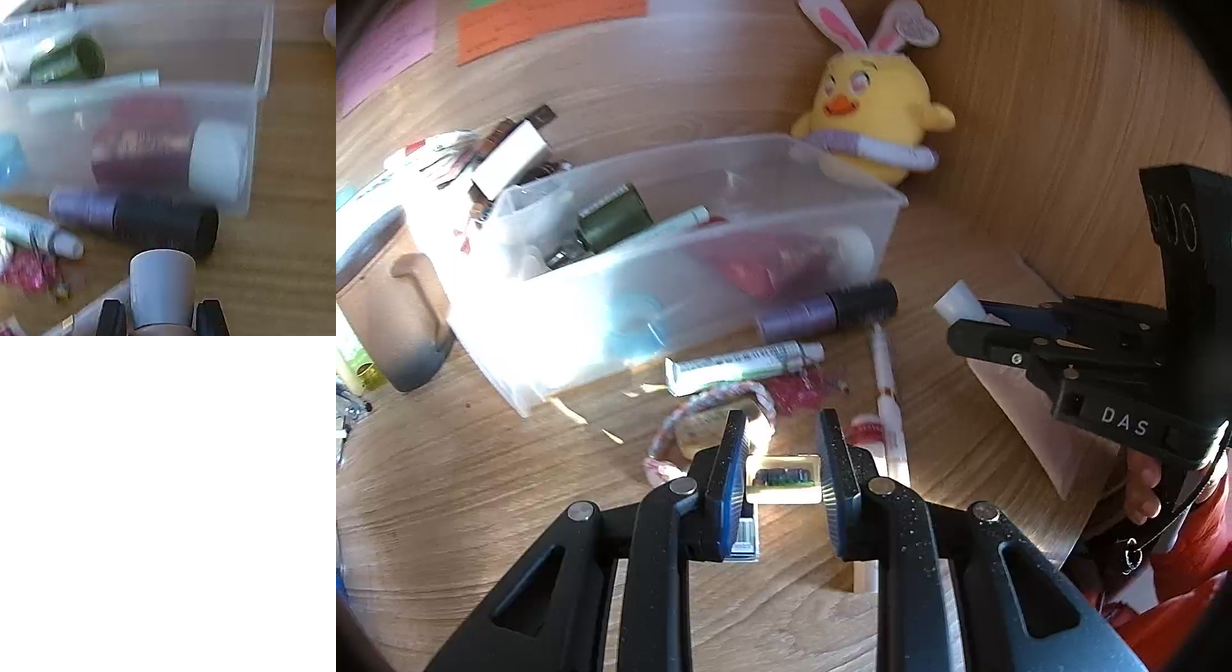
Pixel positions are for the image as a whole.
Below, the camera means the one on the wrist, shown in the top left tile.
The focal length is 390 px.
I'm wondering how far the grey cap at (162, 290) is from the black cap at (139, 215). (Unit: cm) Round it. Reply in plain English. The distance separating the black cap at (139, 215) and the grey cap at (162, 290) is roughly 7 centimeters.
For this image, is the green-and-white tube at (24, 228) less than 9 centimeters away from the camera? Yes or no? No.
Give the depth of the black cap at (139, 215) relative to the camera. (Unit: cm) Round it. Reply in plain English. The distance between the lens and the black cap at (139, 215) is 18 centimeters.
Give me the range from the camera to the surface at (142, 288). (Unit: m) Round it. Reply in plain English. The surface at (142, 288) appears at a camera distance of 0.11 meters.
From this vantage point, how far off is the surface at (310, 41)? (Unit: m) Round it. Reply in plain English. Seen from the camera, the surface at (310, 41) lies at a depth of 0.39 meters.
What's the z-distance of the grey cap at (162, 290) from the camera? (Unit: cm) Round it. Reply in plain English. In camera coordinates, the grey cap at (162, 290) has a depth of 11 centimeters.
